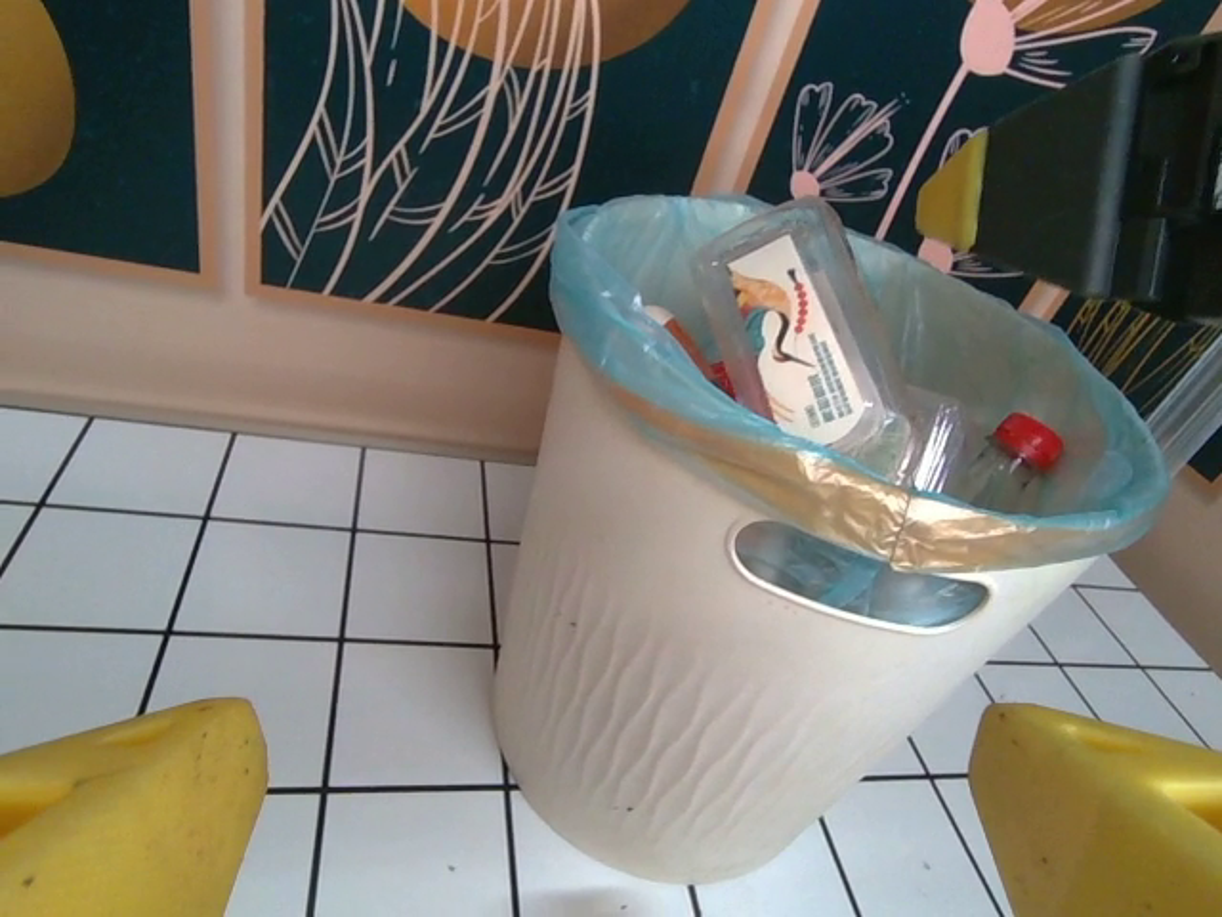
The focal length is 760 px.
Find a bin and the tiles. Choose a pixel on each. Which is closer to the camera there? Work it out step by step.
Bin: at (669, 707), depth ≈ 31.1 cm
Tiles: at (285, 574), depth ≈ 50.7 cm
Compare the depths: 31.1 < 50.7
Answer: bin
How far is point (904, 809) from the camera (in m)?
0.497
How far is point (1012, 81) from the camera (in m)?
0.571
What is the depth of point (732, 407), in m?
0.233
